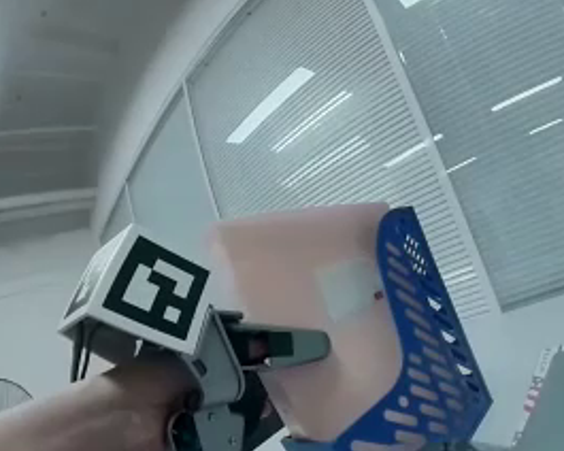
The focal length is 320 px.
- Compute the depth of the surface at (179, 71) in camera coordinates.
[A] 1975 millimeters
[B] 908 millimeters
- [A]
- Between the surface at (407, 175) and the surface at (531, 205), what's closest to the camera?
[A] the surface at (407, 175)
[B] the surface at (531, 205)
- [B]
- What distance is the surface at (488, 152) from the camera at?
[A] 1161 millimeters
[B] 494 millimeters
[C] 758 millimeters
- [C]
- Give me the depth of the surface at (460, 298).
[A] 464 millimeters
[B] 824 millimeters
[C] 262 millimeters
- [B]
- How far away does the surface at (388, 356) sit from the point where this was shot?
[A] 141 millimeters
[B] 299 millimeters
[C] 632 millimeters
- [B]
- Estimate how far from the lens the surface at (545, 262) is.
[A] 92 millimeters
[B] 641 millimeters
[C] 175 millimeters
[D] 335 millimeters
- [B]
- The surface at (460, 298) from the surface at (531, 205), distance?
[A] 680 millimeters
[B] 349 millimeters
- [B]
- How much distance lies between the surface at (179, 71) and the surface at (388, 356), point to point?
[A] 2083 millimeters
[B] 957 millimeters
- [A]
